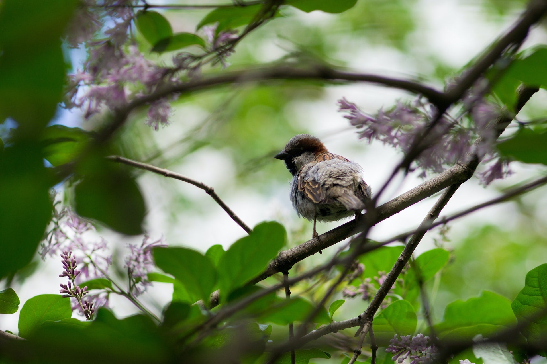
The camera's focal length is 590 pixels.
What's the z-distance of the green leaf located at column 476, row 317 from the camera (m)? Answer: It's roughly 0.730 m from the lens.
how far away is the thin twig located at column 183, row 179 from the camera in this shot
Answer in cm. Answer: Estimated at 74.4 cm.
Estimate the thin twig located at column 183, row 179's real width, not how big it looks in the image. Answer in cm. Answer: It measures about 0.7 cm.
